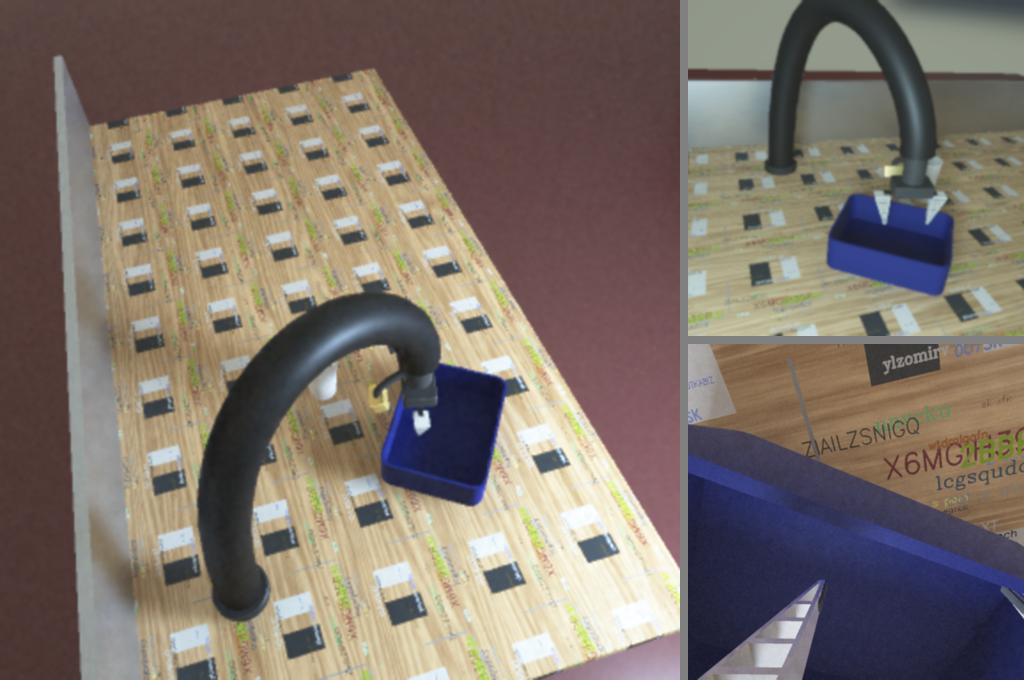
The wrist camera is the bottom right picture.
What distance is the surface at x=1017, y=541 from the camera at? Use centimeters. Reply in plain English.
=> Estimated at 12.3 cm.
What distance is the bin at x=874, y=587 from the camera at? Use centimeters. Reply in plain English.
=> Estimated at 13.8 cm.
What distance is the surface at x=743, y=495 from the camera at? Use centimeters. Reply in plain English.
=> Estimated at 12.0 cm.
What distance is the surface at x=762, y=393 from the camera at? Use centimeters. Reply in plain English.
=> Estimated at 10.4 cm.
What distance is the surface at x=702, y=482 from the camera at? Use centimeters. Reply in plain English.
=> Estimated at 11.8 cm.
